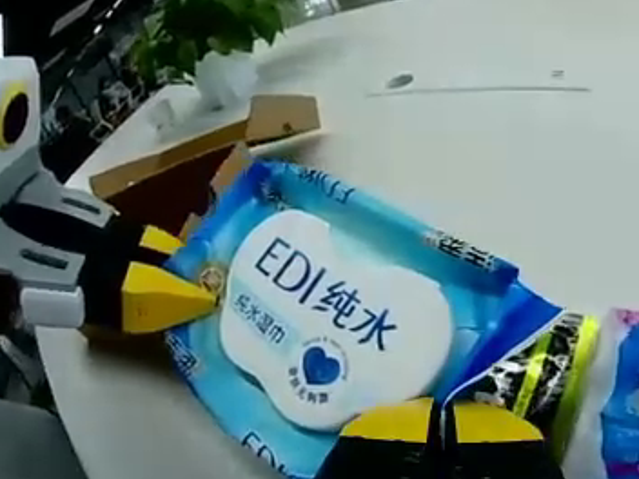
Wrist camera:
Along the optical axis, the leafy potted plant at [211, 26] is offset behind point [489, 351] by 544 mm.
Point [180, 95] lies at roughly 1277 mm from the camera.
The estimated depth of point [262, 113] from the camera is 338 mm.
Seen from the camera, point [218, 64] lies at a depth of 725 mm.
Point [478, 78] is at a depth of 406 mm.
